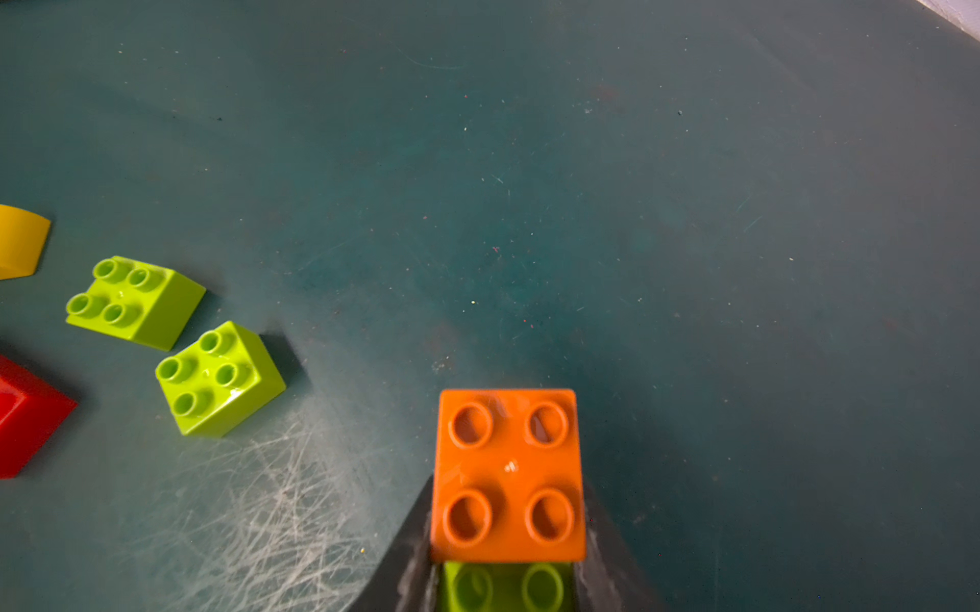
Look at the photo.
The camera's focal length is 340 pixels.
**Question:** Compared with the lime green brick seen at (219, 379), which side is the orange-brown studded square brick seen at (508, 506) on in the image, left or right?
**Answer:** right

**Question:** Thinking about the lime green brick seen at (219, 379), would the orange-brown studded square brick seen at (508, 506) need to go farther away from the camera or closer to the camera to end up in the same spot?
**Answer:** farther

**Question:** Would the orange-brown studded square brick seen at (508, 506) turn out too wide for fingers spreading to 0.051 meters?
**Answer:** no

